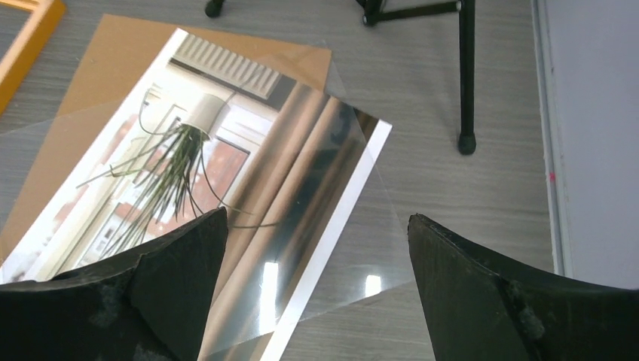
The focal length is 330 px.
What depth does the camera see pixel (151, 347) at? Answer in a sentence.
Measured from the camera, pixel (151, 347) is 8.5cm away.
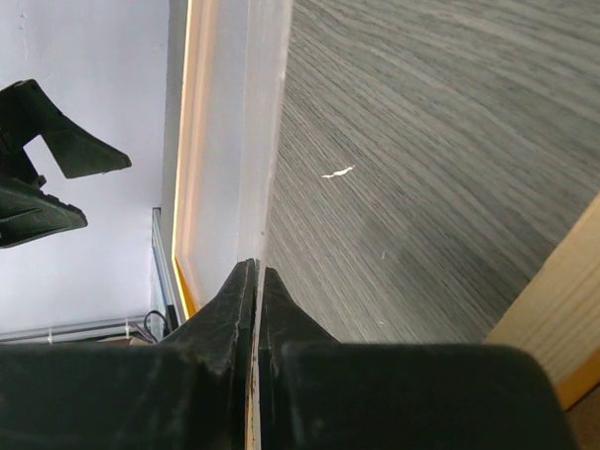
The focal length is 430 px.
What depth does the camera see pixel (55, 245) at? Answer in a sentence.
Measured from the camera, pixel (55, 245) is 71.3cm away.
